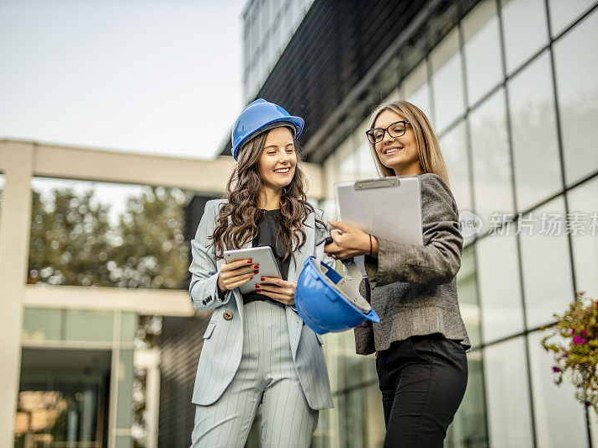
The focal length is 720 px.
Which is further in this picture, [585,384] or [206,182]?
[206,182]

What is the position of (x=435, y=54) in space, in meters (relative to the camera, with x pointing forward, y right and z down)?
(10.21, 1.92, -2.40)

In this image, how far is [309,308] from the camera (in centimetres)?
202

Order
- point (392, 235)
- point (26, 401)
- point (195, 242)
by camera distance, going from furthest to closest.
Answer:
point (26, 401) → point (195, 242) → point (392, 235)

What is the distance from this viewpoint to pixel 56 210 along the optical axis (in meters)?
25.8

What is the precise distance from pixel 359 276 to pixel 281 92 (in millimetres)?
10168

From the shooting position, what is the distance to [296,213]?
2.48 m

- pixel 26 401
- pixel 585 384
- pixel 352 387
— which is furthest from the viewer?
pixel 26 401

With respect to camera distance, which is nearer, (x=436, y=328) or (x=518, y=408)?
(x=436, y=328)

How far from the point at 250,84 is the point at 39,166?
5.80m

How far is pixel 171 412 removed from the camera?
71.4ft

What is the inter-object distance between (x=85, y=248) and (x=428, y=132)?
2481cm

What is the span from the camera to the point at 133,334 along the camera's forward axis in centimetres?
1658

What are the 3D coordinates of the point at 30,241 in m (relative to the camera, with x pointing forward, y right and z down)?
(25.15, -9.27, 0.61)

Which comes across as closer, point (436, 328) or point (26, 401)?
point (436, 328)

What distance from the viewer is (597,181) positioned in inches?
281

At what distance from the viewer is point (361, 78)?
11403 mm

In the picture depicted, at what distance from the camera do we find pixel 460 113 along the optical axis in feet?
31.8

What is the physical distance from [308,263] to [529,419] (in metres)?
6.78

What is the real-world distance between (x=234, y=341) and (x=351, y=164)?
10772 millimetres

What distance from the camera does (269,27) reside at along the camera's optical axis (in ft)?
49.5

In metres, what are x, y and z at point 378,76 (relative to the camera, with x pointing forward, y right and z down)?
(11.40, 1.26, -2.32)

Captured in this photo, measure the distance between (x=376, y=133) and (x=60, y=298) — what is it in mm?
14827
